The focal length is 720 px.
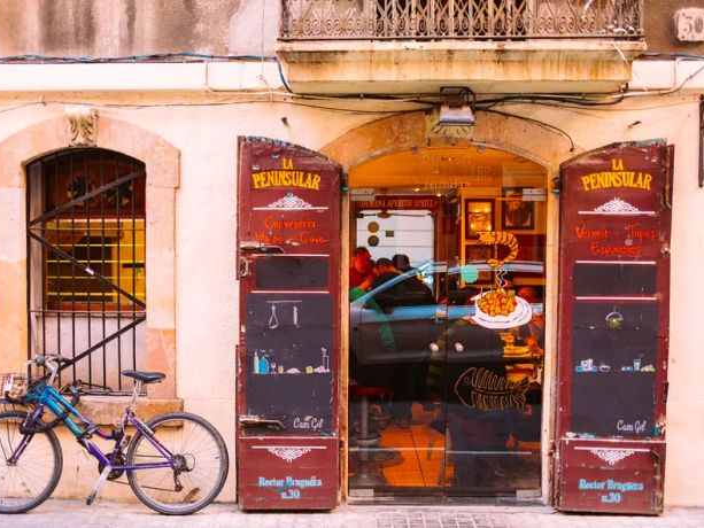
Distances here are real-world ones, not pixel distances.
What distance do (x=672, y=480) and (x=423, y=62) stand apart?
4.33 meters

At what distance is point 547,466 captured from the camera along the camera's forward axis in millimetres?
6630

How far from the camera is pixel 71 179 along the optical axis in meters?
6.99

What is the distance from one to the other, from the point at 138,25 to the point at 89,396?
11.5 feet

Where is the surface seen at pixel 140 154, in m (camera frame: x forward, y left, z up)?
(6.59, 1.94, 1.01)

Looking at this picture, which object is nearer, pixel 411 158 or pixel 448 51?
pixel 448 51

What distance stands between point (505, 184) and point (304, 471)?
323 centimetres

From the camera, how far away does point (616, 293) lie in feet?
20.6

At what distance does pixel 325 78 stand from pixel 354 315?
227 cm

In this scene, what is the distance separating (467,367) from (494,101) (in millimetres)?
2511

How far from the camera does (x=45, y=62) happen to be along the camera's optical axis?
6.64 m

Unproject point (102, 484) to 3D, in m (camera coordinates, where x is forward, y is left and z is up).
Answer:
(6.20, 2.15, -1.91)

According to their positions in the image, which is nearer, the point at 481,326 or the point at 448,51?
the point at 448,51

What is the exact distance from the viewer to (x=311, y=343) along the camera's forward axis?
6.28 meters

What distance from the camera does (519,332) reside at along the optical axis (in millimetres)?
6938

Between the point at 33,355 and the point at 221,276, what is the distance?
2005mm

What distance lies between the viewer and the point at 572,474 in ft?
20.7

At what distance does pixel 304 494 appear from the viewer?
629cm

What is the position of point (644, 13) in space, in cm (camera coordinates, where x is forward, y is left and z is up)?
(651, -261, 224)

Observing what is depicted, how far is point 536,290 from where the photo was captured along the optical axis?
6.87m
